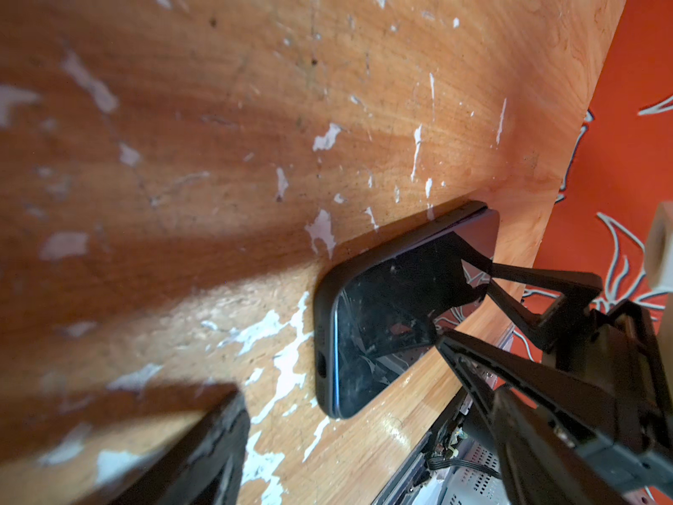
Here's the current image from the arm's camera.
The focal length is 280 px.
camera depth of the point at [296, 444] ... 13.5 cm
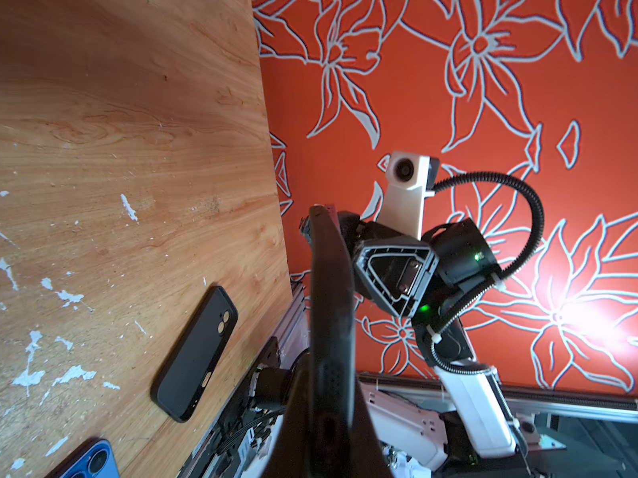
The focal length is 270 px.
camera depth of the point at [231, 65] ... 46.4 cm
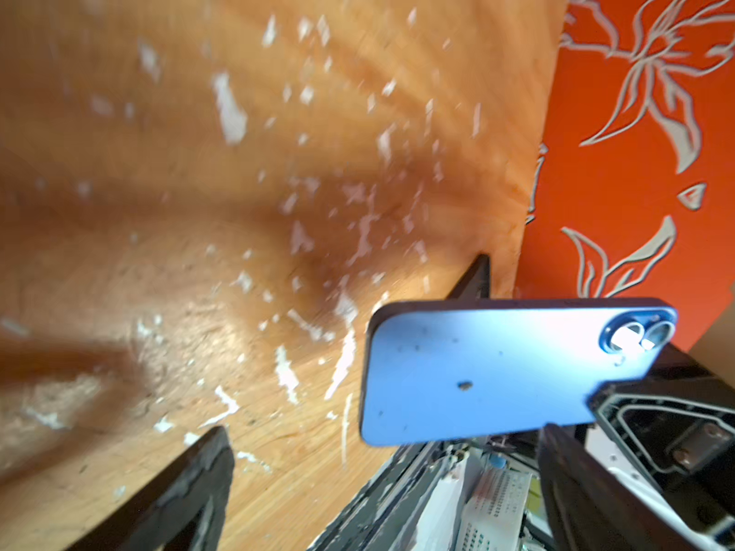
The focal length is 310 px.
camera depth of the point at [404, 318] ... 11.1 cm
